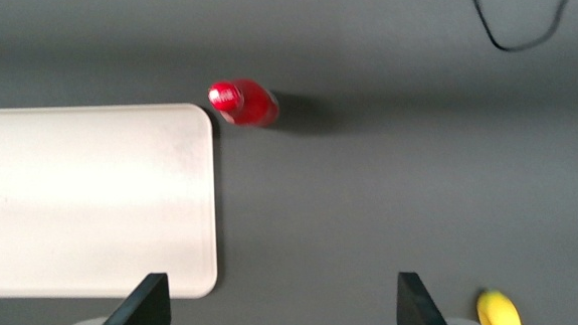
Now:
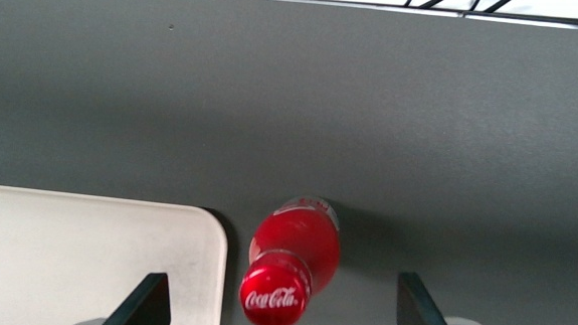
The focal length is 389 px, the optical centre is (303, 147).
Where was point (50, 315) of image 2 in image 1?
[108, 186]
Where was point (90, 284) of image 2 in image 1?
[130, 163]
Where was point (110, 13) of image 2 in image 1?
out of view
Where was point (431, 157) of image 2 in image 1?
[332, 56]
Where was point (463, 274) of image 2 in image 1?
[359, 125]
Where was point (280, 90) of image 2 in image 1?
[233, 25]
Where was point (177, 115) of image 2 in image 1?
[169, 49]
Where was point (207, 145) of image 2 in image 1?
[191, 66]
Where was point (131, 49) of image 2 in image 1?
[133, 11]
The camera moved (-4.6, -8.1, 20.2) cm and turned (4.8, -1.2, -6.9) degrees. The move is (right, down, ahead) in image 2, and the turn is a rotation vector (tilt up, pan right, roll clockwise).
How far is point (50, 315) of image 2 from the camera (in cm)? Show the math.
Same point in image 1: (108, 186)
Lens distortion: small
Corrected for the turn = (108, 186) rotated by (-4.8, 1.2, 6.9) degrees = (111, 195)
Shift in y = 195 - 315 = -120 px
Pixels from centre = 195 - 147 = 48 px
Depth = (focal length * move down - pixels from centre * move ahead) / shift = (389 * (-8.1) - 48 * 20.2) / (-120) = (-3150.9 - 969.6) / (-120) = -4120.5 / (-120) = 34.3 cm
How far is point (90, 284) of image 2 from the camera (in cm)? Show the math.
Same point in image 1: (130, 163)
Lens distortion: small
Corrected for the turn = (130, 163) rotated by (-4.8, 1.2, 6.9) degrees = (136, 175)
Shift in y = 175 - 284 = -109 px
Pixels from centre = 175 - 147 = 28 px
Depth = (focal length * move down - pixels from centre * move ahead) / shift = (389 * (-8.1) - 28 * 20.2) / (-109) = (-3150.9 - 565.6) / (-109) = -3716.5 / (-109) = 34.1 cm
